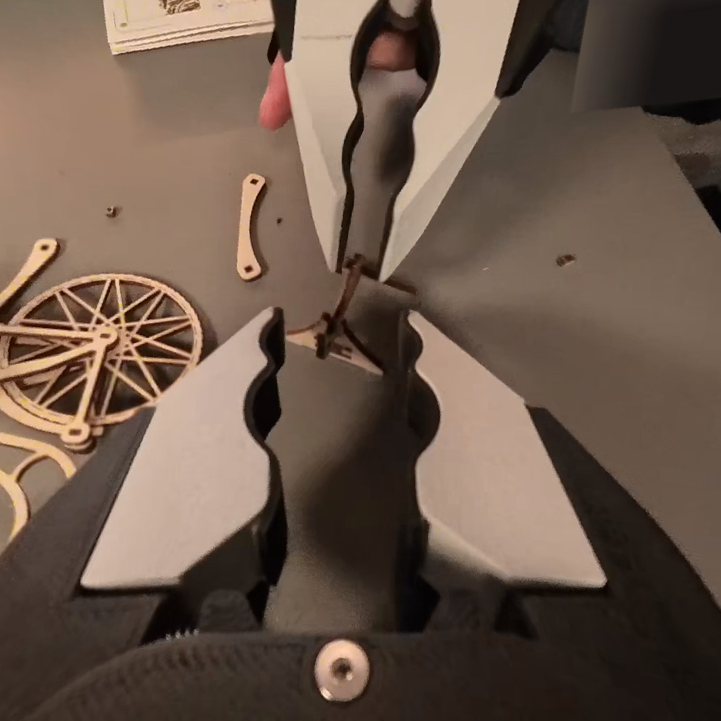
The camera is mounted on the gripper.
Prompt: Of pixel (309,111) and the assembly at (342,329), is the latter farther from the camera?
Response: yes

Prompt: Out of pixel (54,92) and the loose curved strip at (245,228), which is closer in?
Response: loose curved strip at (245,228)

Prompt: Compare the depth of pixel (687,200) and pixel (522,553); which is closer to the camera?
Response: pixel (522,553)

Prompt: Which has the larger distance to the camera, pixel (50,90) or pixel (681,124)?
Response: pixel (681,124)

Prompt: Please report the distance between the lens and pixel (235,18). [inches] Just the number.
Response: 9.6

Prompt: dist the loose curved strip at (245,228) to pixel (309,111) (inches)? Just the number.
Response: 2.6

